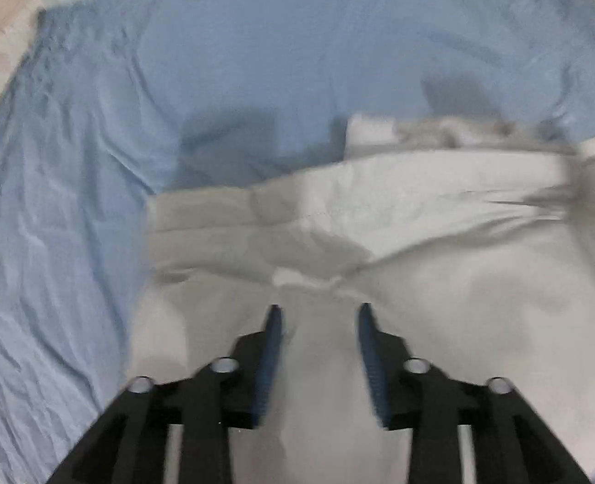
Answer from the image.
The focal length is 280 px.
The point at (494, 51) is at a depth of 316 mm.
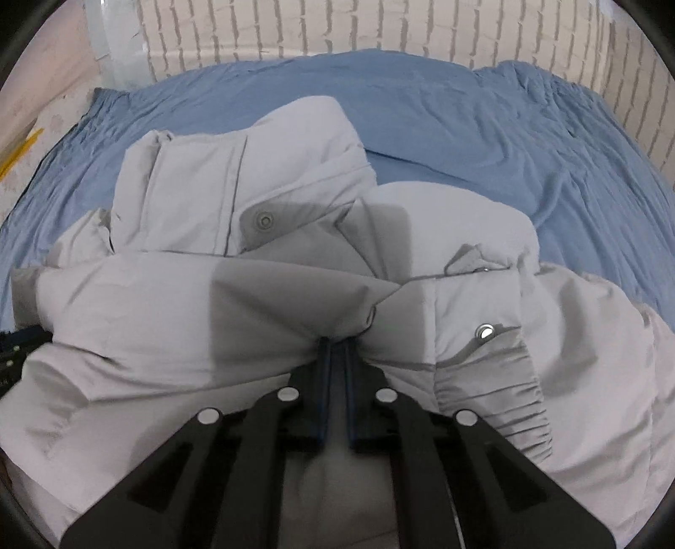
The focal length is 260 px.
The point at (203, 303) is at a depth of 112 mm.
